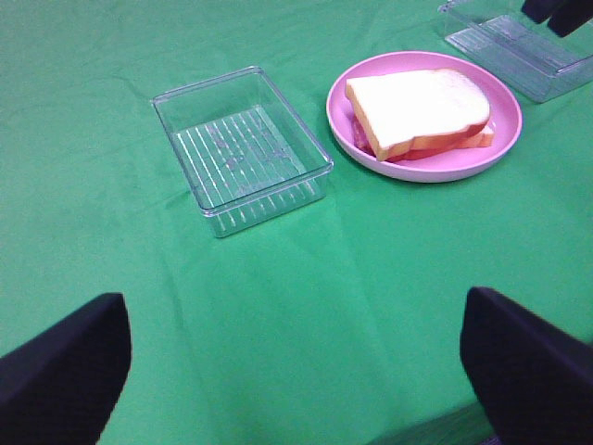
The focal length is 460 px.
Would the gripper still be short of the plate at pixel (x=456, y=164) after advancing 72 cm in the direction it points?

no

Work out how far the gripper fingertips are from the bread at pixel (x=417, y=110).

413 mm

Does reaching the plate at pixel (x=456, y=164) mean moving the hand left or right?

right

